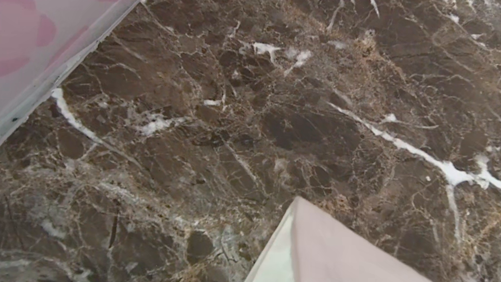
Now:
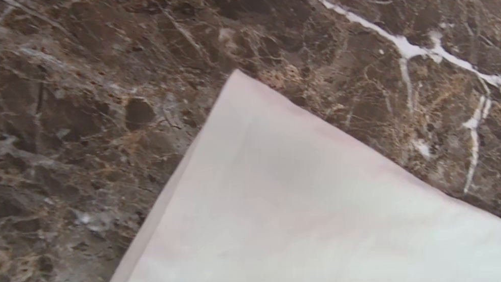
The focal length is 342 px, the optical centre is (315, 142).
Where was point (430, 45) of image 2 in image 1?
[477, 170]
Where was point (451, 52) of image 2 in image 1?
[498, 177]
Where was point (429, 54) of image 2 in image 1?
[475, 179]
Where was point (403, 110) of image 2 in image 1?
[451, 240]
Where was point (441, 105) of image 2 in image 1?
[489, 235]
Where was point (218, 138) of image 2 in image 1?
[271, 272]
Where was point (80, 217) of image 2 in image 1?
out of view
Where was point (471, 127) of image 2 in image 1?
out of view
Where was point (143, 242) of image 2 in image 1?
out of view
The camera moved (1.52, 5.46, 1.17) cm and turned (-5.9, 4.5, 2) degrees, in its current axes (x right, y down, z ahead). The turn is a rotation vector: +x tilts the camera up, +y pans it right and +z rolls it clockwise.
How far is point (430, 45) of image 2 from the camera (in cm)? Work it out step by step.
Same point in image 1: (477, 170)
Lens distortion: small, but non-square pixels can throw off triangulation
Depth ≈ 24.6 cm
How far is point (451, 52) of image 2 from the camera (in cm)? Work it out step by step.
Same point in image 1: (498, 177)
Lens distortion: small, but non-square pixels can throw off triangulation
Depth ≈ 24.9 cm
